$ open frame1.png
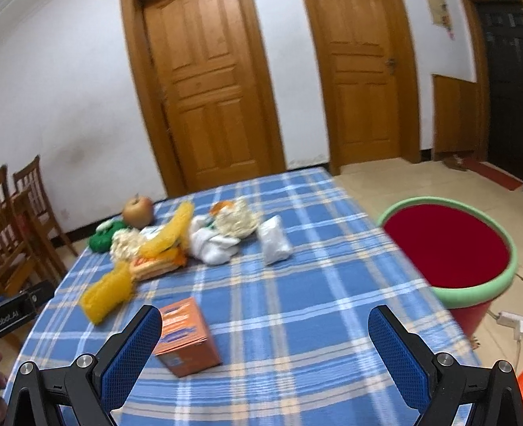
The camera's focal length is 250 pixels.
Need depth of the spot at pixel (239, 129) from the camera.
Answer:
roughly 1.97 meters
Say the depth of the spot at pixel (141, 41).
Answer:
roughly 1.43 meters
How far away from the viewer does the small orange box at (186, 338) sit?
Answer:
roughly 0.16 meters
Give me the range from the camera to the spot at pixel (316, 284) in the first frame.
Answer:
roughly 0.24 meters
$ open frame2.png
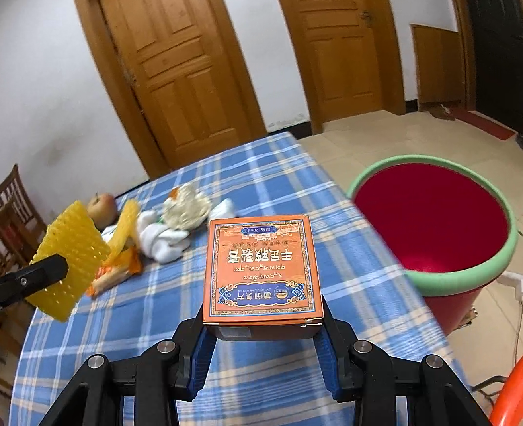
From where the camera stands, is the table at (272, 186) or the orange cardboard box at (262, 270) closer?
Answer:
the orange cardboard box
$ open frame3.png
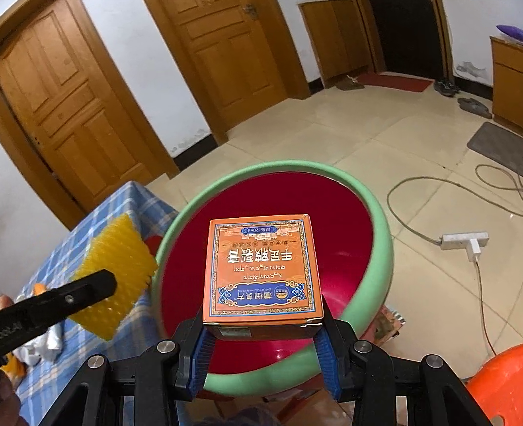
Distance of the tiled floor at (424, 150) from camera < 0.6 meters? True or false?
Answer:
false
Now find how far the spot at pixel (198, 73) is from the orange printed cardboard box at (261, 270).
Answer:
roughly 1.90 meters
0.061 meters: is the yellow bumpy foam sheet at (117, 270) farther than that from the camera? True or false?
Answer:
true
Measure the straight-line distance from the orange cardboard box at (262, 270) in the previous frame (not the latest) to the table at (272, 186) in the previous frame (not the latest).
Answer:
roughly 0.26 meters
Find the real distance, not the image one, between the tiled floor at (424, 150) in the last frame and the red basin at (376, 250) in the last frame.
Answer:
roughly 1.19 meters
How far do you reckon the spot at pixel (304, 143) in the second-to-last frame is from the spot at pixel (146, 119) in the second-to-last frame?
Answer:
roughly 1.31 meters
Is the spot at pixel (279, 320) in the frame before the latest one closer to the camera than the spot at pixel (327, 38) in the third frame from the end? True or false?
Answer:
true
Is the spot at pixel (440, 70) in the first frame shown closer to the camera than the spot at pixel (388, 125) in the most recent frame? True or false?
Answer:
false
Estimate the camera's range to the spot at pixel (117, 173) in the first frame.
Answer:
roughly 1.76 meters
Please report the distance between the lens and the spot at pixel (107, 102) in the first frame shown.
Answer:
roughly 1.49 meters
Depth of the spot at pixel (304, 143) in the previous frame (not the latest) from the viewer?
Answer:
roughly 1.80 meters
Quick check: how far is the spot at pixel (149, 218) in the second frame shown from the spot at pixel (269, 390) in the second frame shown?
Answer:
roughly 0.24 meters
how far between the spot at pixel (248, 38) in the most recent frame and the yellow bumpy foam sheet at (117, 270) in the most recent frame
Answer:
roughly 2.23 meters
